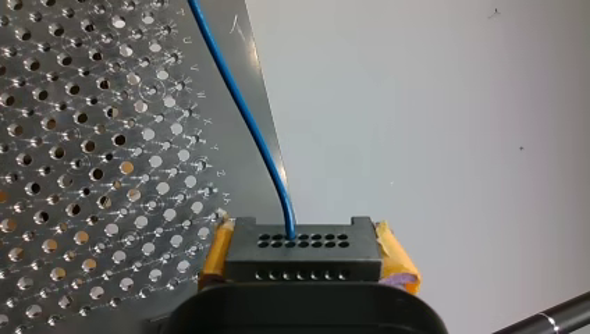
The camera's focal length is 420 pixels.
please estimate depth for point (437, 237)
No need to be exact. Use a full sentence. Answer: In camera coordinates, point (437, 237) has a depth of 0.41 metres.
Quick one: how much further out is point (448, 285) than point (173, 292)? No need to be exact. Use a full sentence. Answer: Along the viewing axis, point (448, 285) lies beyond point (173, 292) by 0.11 metres.
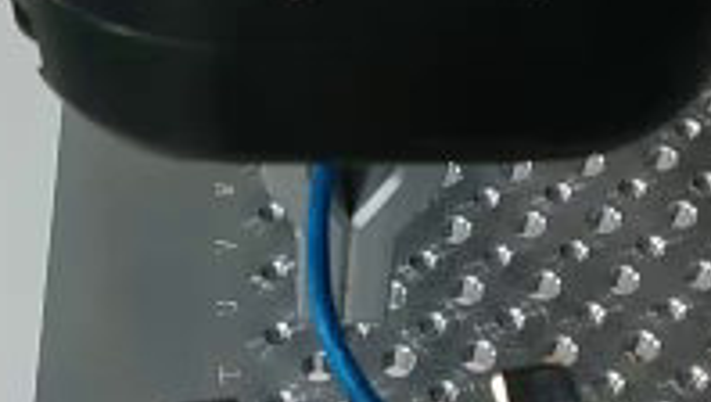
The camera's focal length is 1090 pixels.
please estimate depth for point (547, 360)
No need to be exact. Use a full sentence. Answer: In camera coordinates, point (547, 360) has a depth of 0.28 metres.
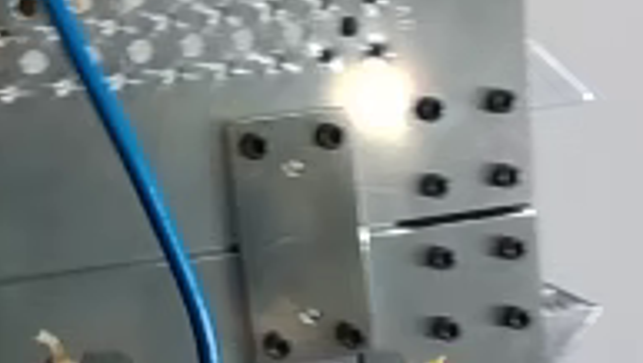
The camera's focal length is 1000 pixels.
please estimate depth for point (481, 258)
No need to be exact. Use a full sentence. Answer: In camera coordinates, point (481, 258) has a depth of 0.42 metres.
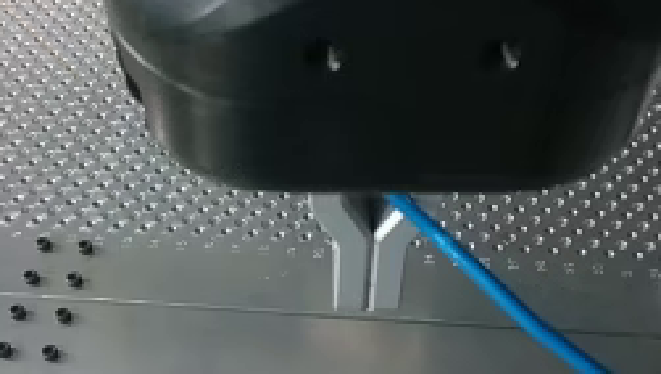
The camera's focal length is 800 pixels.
please estimate depth for point (109, 222)
No need to be exact. Use a full sentence. Answer: In camera coordinates, point (109, 222) has a depth of 0.59 metres.
